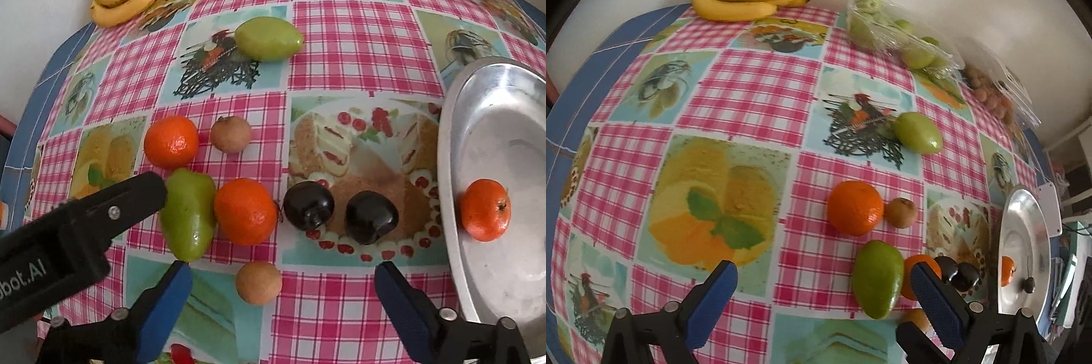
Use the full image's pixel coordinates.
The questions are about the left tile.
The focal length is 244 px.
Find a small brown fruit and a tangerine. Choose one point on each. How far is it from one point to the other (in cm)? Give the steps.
Small brown fruit: pixel (258, 283), depth ≈ 12.4 cm
Tangerine: pixel (485, 215), depth ≈ 10.1 cm
Gap across the image ≈ 13.2 cm
Depth gap = 12.4 - 10.1 = 2.3 cm
Distance = √(gap across the image² + depth gap²) = √(13.2² + 2.3²) = 13.4 cm
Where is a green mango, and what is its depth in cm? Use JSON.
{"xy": [188, 213], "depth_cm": 12.7}
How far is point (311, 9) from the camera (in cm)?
18.8
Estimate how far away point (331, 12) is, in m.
0.18
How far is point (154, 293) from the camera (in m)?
0.08
